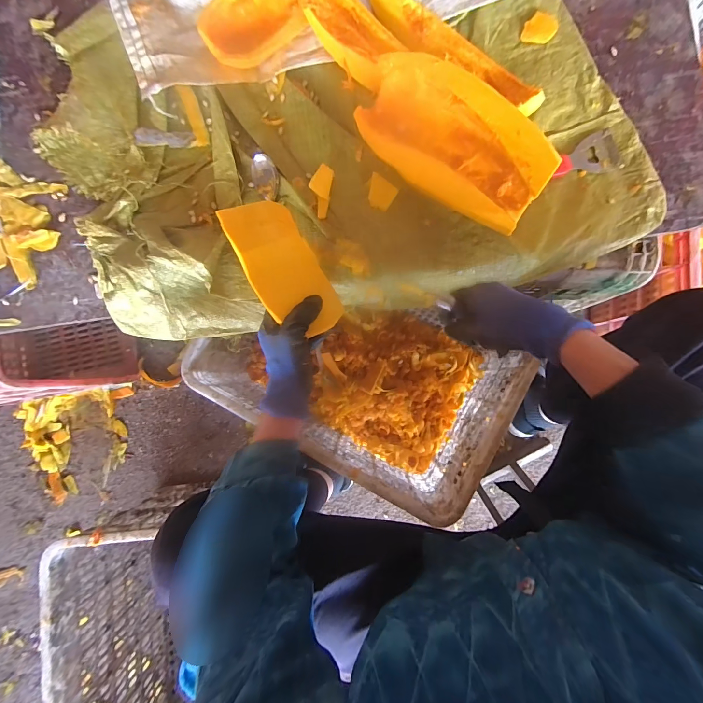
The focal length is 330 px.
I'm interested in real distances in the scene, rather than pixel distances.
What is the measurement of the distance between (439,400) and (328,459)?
35.4cm

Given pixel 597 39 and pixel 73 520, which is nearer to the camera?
pixel 597 39

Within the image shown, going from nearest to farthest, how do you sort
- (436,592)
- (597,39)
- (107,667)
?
(436,592) < (597,39) < (107,667)

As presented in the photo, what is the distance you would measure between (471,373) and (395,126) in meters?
0.527

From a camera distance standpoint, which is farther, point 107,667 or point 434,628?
point 107,667

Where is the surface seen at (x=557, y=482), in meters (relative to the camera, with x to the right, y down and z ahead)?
(0.290, 0.184, 0.468)

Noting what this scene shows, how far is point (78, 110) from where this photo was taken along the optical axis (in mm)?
492

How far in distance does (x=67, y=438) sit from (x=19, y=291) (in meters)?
0.563

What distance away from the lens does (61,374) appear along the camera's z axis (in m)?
0.919

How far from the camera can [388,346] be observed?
77.5 centimetres

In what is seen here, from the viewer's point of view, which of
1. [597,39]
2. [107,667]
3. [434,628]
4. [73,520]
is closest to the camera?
[434,628]

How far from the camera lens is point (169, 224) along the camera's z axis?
19.45 inches

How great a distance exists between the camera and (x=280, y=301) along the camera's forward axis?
39.0cm

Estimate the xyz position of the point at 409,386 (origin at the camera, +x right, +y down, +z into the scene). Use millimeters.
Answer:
(138, 83, 789)

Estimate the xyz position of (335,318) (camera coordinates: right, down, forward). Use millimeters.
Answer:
(-20, -42, 418)

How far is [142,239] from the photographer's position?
47.5 cm

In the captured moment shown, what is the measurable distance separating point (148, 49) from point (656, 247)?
32.07 inches

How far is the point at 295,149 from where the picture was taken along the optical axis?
1.673 ft

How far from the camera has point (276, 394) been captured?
14.45 inches

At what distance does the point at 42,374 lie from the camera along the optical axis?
94.3 cm

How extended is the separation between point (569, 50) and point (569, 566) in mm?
681

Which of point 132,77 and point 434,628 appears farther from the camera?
point 132,77

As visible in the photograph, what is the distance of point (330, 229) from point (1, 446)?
114.2cm
